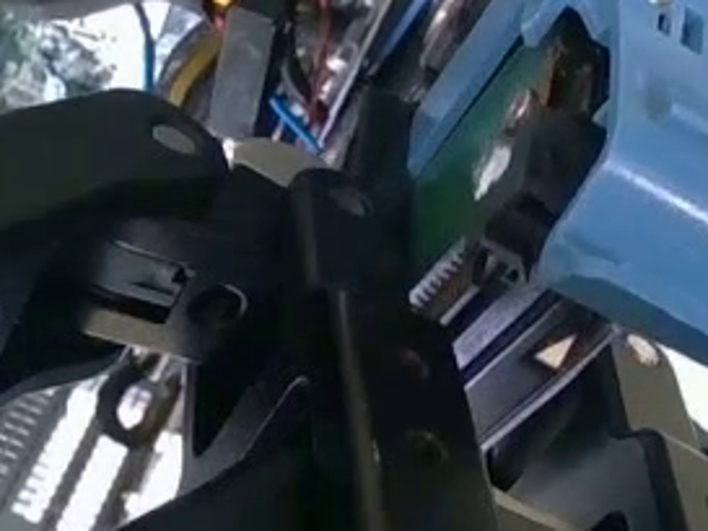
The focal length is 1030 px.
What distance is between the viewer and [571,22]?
11.9 centimetres

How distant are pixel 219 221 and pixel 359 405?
1.45 inches

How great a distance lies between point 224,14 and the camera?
156 millimetres

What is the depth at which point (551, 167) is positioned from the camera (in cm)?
10.7

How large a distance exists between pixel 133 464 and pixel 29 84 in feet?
0.544

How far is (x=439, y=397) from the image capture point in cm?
9.0

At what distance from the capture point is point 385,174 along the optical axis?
0.134 m

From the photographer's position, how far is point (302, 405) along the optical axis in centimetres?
9.3

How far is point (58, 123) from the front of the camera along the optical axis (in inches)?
4.03

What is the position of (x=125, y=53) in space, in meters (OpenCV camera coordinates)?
(-0.084, -0.079, 0.382)

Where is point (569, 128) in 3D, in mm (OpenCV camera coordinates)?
(23, -15, 109)

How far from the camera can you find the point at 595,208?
100 millimetres

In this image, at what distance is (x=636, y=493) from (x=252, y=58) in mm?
92

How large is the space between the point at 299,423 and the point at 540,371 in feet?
0.120

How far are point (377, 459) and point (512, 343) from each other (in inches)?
1.56

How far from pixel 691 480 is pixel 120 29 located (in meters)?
0.320

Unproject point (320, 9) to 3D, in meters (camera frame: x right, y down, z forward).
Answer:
(-0.009, -0.072, 0.287)

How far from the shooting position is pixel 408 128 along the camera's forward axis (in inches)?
5.80
